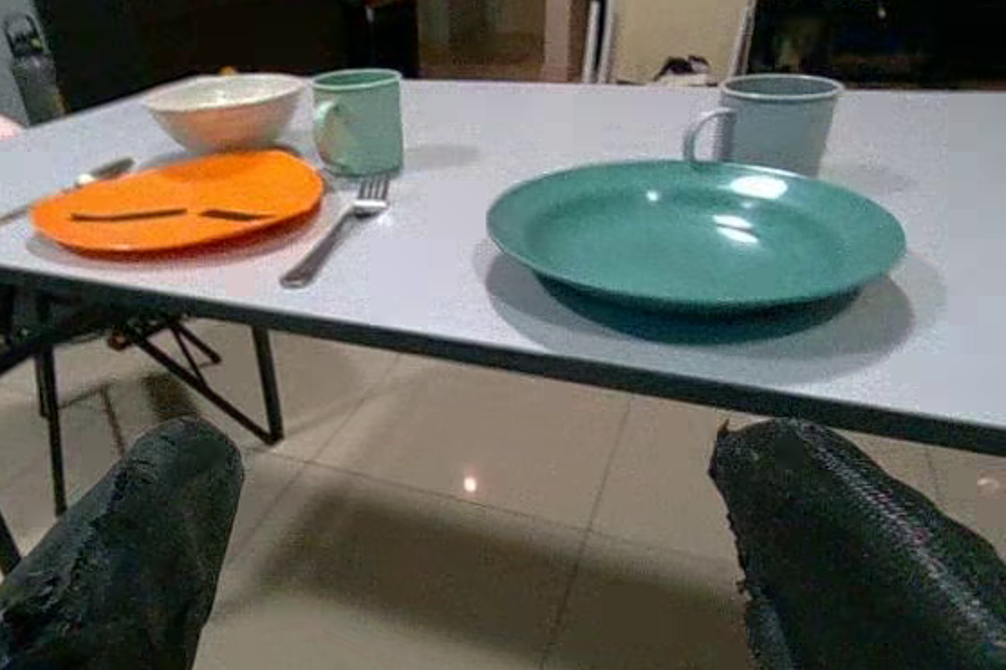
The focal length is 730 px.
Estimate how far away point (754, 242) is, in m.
0.436
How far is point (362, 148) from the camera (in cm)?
60.8
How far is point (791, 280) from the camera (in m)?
0.392
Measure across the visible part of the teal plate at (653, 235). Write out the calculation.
Physical span ≈ 21.3 cm
Edge pixels: (487, 228), (904, 246)
Span in the image = sqrt((904 - 487)^2 + (246 - 228)^2) = 417 px
